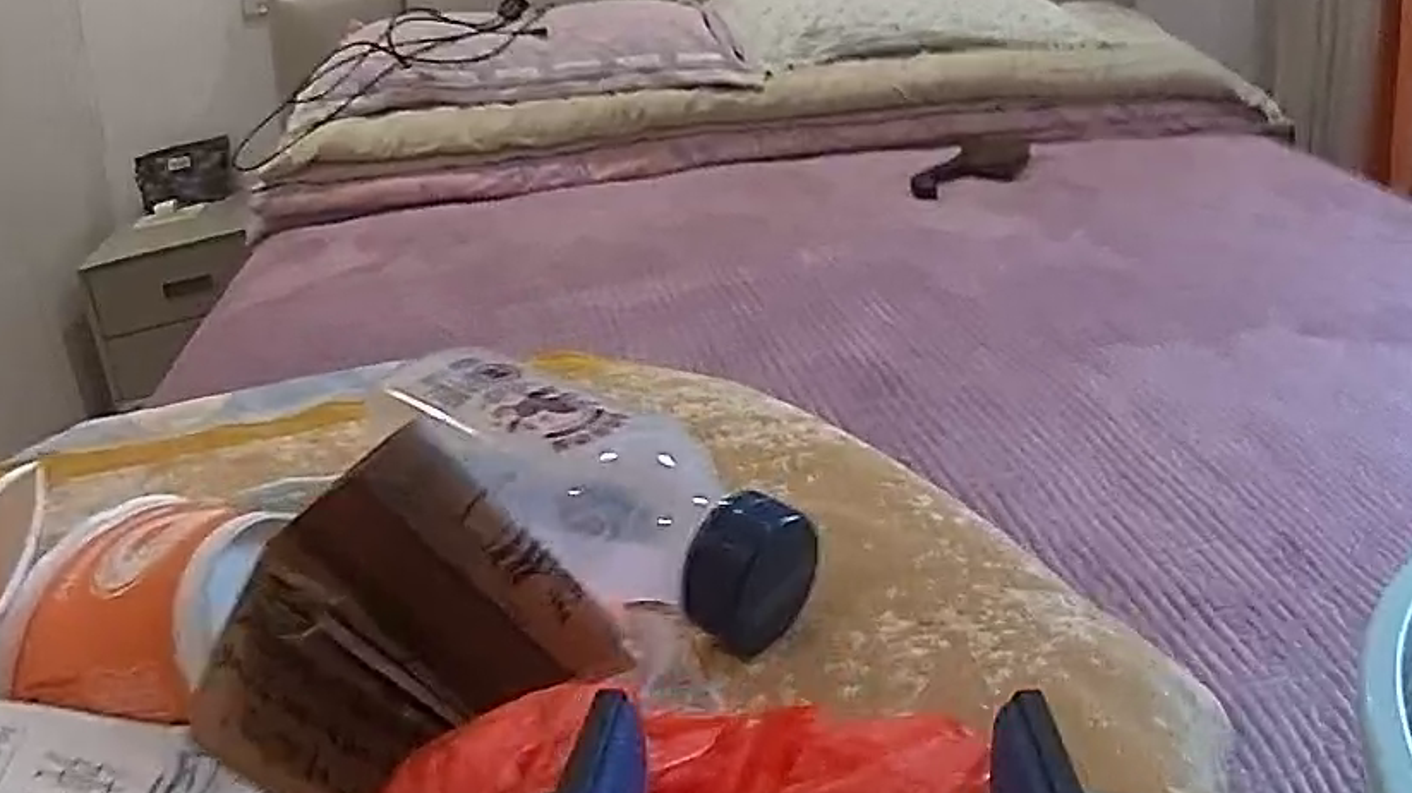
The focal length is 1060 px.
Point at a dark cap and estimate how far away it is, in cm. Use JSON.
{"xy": [742, 560], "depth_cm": 26.8}
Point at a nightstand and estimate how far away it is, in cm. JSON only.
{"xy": [160, 285], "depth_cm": 181.0}
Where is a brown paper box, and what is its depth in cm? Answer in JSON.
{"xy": [417, 627], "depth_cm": 19.9}
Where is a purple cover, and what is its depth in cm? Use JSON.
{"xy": [1105, 369], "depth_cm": 89.1}
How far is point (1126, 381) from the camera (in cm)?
86.7
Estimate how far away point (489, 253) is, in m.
1.24
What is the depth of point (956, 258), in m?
1.15
